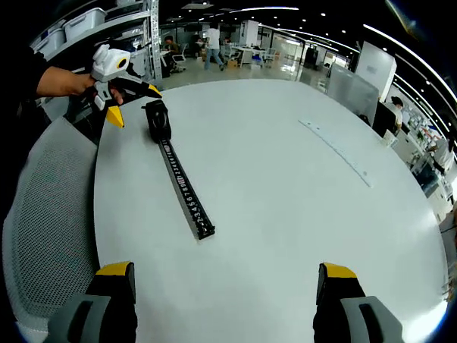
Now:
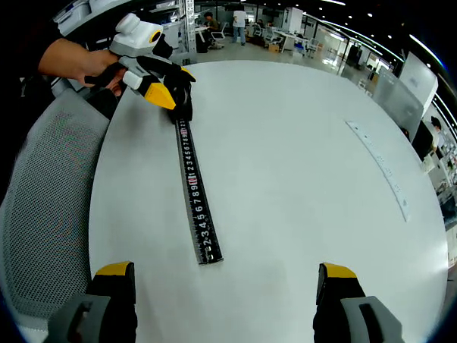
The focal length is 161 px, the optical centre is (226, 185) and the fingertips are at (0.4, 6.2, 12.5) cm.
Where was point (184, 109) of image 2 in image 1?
[164, 130]
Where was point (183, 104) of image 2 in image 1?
[164, 126]
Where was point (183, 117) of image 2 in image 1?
[164, 136]
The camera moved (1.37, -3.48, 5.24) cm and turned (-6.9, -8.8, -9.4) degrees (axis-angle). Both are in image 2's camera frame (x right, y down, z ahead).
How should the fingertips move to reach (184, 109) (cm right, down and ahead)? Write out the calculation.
In image 1: (164, 130)
Lens distortion: too large to triangulate
Estimated depth ≈ 25.6 cm
Right of the camera ≈ -7.5 cm
Down from the camera ≈ -13.4 cm
From the fingertips = (right, down, depth) − fingertips = (-7.5, -13.4, 25.6) − (0.4, 6.2, 12.5) = (-7.9, -19.6, 13.1) cm
Would the fingertips close on that exact spot? no
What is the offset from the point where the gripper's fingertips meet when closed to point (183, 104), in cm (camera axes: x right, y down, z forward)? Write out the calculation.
In image 1: (164, 126)
Lens distortion: too large to triangulate
Estimated depth ≈ 25.1 cm
Right of the camera ≈ -7.6 cm
Down from the camera ≈ -14.2 cm
From the fingertips = (right, down, depth) − fingertips = (-7.6, -14.2, 25.1) − (0.4, 6.2, 12.5) = (-8.0, -20.4, 12.6) cm
Would the fingertips close on that exact spot? no
